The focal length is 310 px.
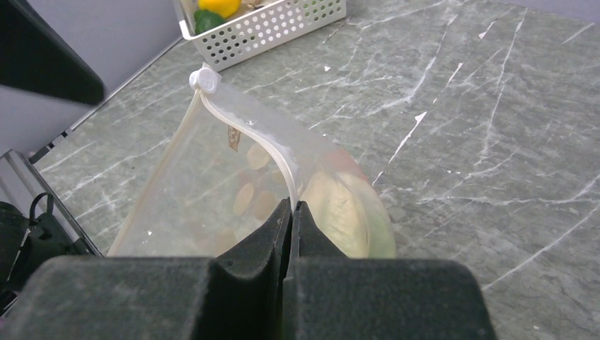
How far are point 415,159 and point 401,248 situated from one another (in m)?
0.121

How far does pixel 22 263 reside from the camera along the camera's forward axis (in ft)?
1.154

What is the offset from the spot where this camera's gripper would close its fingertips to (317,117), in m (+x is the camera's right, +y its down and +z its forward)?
(0.024, -0.096, 0.317)

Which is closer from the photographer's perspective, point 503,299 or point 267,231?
point 267,231

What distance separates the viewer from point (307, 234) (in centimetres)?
9.9

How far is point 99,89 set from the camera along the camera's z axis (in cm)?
15.1

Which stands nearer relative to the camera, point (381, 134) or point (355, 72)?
point (381, 134)

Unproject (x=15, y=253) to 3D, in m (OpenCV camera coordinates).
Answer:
(-0.312, 0.091, 0.327)

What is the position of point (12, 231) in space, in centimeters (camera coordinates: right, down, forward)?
(-31.6, 6.7, 32.7)

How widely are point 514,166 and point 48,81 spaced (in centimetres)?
44.4

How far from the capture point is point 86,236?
441 millimetres

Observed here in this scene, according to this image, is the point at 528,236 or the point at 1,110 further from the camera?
the point at 1,110

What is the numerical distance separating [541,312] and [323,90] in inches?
15.16

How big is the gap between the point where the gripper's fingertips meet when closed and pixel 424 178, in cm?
28.3

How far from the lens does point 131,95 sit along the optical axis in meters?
0.577

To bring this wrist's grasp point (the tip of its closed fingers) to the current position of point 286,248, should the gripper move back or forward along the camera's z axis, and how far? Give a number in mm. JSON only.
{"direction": "back", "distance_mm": 55}

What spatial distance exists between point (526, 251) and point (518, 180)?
3.37 inches

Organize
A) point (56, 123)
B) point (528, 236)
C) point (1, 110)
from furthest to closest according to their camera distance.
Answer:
1. point (56, 123)
2. point (1, 110)
3. point (528, 236)

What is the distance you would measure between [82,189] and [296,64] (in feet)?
1.328

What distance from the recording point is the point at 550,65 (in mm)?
435

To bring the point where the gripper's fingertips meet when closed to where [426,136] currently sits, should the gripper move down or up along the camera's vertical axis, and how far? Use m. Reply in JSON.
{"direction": "up", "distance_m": 0.062}

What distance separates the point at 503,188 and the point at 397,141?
138 mm

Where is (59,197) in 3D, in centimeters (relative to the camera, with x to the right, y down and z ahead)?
(-39.4, 4.6, 48.5)

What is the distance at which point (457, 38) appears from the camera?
1.617 ft

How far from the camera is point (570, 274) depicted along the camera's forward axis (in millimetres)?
306

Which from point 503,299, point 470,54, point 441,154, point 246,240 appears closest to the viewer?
point 246,240

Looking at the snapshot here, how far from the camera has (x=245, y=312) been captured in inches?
1.94
